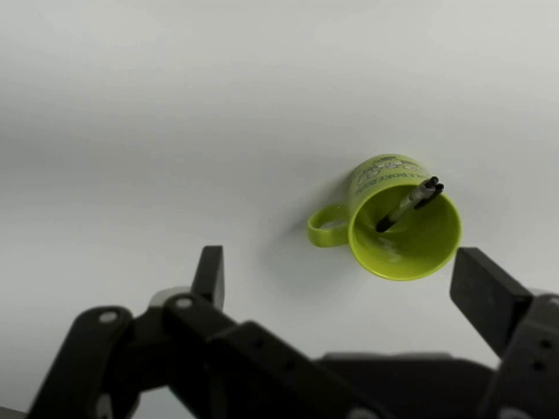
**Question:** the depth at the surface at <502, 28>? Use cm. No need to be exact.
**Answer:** 36 cm.

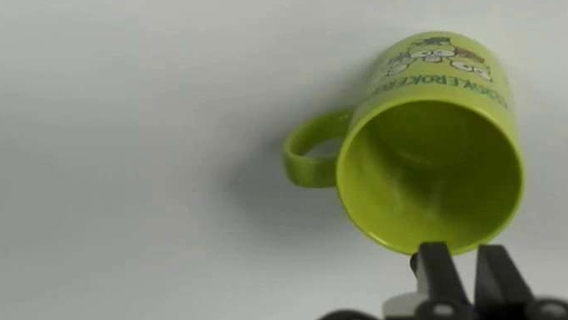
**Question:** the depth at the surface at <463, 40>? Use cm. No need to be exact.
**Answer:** 32 cm.

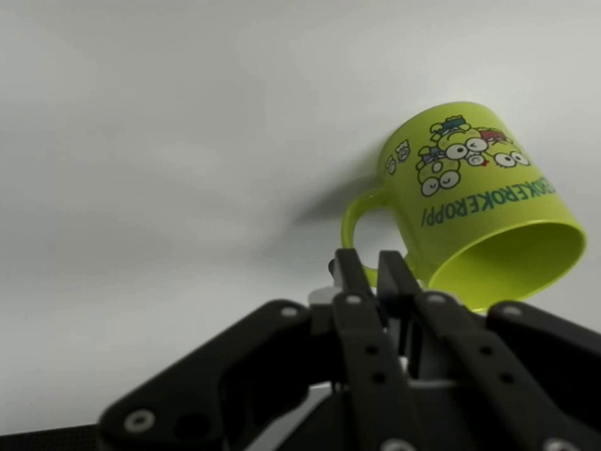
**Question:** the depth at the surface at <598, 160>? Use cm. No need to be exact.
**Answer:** 35 cm.

